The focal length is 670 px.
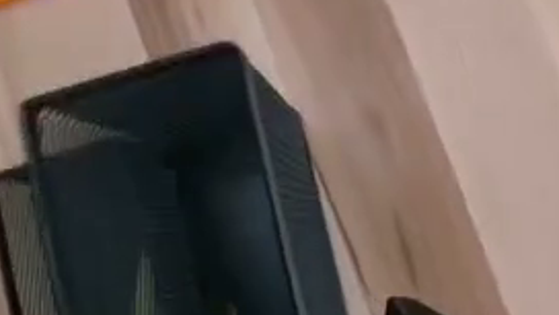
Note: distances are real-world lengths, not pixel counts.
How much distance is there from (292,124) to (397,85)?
0.047 m

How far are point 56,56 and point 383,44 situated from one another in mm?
124

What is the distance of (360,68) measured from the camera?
24.0 centimetres

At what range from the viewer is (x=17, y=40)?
261 millimetres

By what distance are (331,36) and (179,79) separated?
107mm

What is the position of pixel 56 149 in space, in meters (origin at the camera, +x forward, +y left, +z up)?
(0.154, 0.052, 0.002)

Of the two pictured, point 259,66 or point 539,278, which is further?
point 259,66

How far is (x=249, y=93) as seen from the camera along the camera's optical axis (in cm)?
14.5

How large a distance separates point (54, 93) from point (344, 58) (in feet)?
0.390

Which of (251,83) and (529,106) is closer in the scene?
(251,83)

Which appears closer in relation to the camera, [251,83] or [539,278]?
[251,83]

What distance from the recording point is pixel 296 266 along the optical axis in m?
0.145

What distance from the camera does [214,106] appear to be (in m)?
0.150

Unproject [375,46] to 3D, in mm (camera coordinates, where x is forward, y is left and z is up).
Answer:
(240, -33, 39)

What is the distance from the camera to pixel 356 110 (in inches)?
9.40

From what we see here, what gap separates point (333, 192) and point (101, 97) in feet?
0.356

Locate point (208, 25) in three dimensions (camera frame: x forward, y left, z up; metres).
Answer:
(0.250, 0.026, 0.048)

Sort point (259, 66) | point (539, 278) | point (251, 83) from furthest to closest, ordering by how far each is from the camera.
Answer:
point (259, 66)
point (539, 278)
point (251, 83)

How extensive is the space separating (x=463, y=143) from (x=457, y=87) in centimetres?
1.9

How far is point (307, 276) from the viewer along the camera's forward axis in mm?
157

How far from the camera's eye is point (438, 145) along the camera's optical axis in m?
0.233

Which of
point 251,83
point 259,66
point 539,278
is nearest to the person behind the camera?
point 251,83

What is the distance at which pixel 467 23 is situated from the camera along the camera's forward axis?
235 mm
